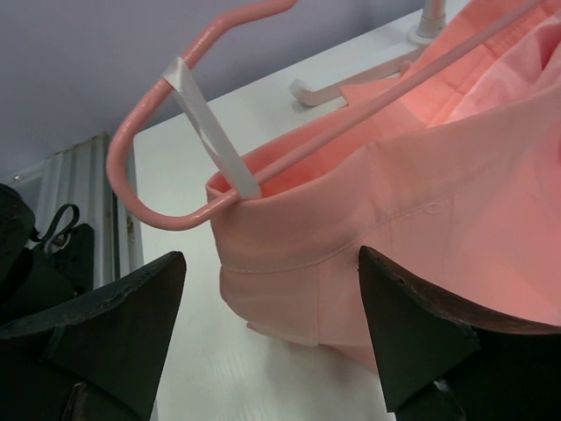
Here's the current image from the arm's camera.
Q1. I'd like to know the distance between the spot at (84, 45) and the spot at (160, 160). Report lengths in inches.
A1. It's about 6.7 inches.

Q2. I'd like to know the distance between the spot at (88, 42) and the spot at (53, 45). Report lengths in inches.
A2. It's about 1.6 inches.

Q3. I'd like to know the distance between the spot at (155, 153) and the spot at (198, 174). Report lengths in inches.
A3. It's about 3.6 inches.

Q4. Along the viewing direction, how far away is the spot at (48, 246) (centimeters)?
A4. About 37.0 centimeters.

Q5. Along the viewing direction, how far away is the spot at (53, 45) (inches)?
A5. Approximately 16.5 inches.

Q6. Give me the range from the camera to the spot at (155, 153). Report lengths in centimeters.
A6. Roughly 45.3 centimeters from the viewpoint.

